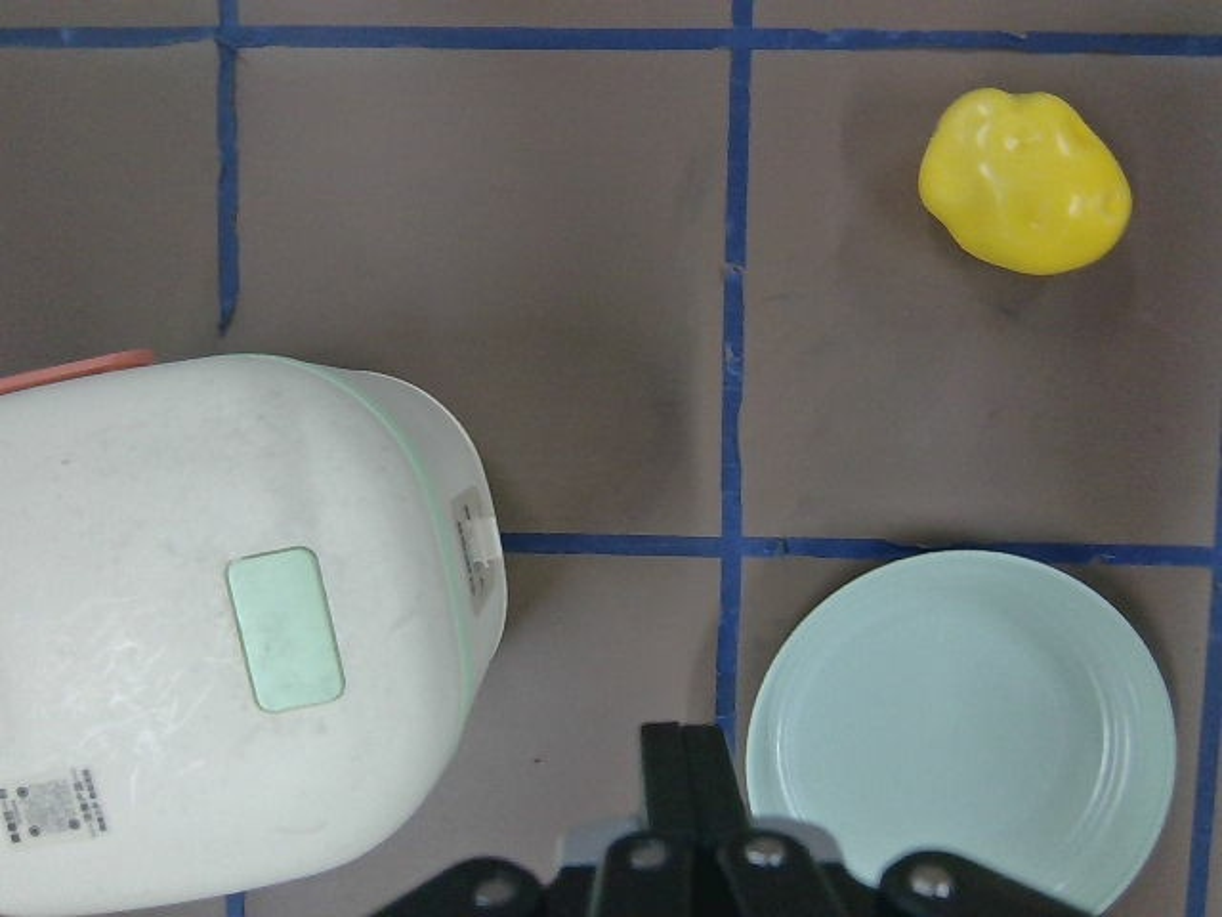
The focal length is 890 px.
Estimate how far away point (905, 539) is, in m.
0.433
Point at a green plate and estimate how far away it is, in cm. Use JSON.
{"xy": [965, 705], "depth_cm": 43.3}
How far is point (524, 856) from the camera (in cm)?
44.9
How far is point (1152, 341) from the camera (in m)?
0.423
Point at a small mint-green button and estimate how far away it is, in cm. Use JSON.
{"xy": [277, 593], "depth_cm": 24.9}
